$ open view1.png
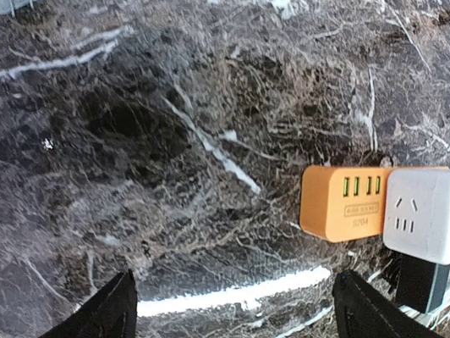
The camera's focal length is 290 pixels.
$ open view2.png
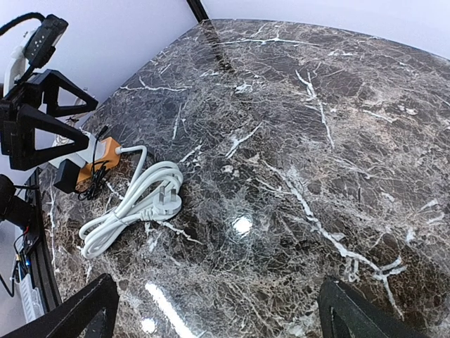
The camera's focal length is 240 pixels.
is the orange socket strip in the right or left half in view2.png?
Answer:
left
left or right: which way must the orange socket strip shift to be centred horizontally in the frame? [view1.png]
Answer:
left
